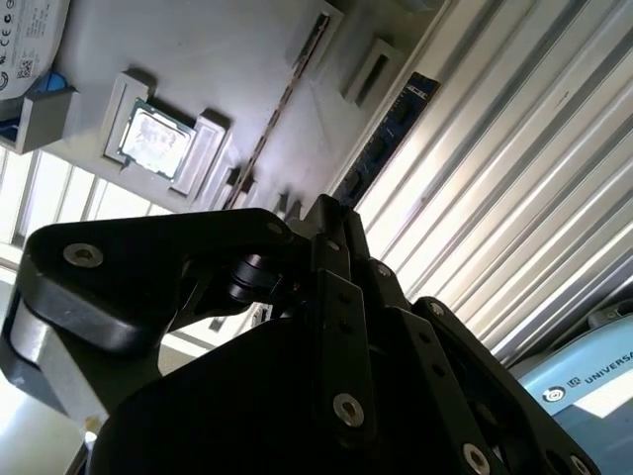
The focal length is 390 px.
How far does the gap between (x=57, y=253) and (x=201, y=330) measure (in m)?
0.271

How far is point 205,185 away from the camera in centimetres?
25.2

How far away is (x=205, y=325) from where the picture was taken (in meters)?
0.324

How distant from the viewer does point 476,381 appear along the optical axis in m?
0.098

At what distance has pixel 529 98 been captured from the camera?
0.237 meters

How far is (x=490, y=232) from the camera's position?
0.280 metres

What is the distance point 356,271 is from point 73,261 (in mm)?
76

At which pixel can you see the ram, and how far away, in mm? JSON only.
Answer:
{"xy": [388, 135], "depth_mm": 145}

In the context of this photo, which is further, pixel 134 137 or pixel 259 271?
pixel 134 137

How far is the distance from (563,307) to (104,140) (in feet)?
1.166

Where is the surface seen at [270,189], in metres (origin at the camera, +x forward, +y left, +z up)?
(0.257, 0.029, 0.031)

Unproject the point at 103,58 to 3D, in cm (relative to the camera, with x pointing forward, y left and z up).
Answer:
(21.9, 12.0, 10.0)

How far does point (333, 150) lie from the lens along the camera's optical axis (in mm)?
246

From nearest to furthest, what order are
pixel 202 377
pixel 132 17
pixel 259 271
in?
pixel 202 377, pixel 259 271, pixel 132 17

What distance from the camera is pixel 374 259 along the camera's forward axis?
0.413 ft

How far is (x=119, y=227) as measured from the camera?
0.271 feet

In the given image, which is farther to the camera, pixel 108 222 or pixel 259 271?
pixel 259 271

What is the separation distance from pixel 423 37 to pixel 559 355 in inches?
9.81
